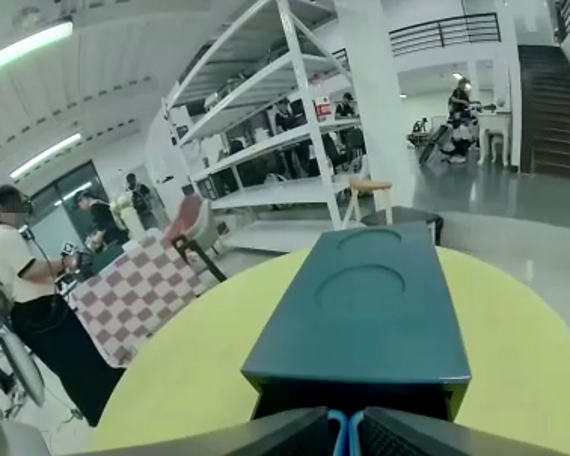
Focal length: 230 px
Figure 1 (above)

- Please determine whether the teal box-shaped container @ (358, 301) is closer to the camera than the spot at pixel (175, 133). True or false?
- True.
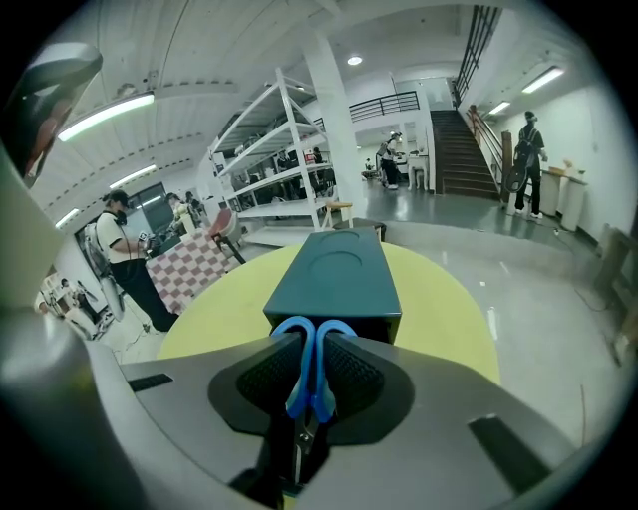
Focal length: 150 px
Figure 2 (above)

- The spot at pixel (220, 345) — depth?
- 0.21 metres.
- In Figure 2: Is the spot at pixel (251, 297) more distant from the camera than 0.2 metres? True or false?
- True.
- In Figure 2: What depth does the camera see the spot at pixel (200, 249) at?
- 1.08 metres.
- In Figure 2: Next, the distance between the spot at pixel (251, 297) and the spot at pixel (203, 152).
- 4.93 metres.
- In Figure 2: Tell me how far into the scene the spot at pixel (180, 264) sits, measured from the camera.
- 0.98 metres.
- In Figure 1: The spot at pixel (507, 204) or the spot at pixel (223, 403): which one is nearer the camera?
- The spot at pixel (223, 403).
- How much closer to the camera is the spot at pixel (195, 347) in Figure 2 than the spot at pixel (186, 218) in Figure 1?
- 2.23 metres.
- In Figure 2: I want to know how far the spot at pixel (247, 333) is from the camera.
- 0.23 metres.
